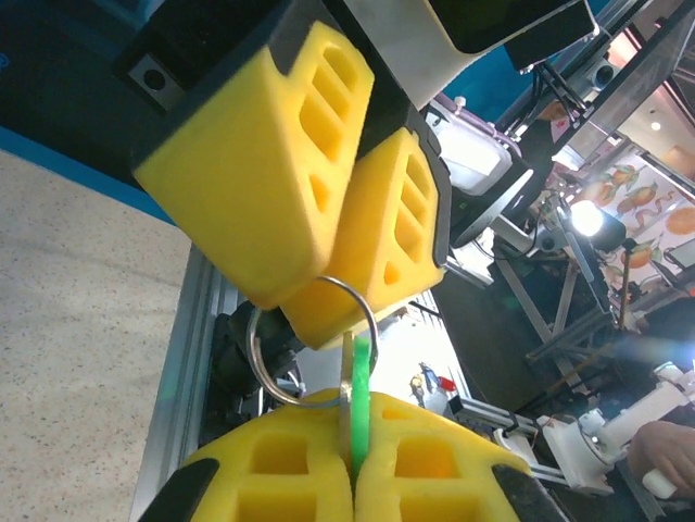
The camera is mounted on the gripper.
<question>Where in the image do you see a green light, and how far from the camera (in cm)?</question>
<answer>No green light in this image.</answer>
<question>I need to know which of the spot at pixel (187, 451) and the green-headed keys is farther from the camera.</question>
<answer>The spot at pixel (187, 451).</answer>
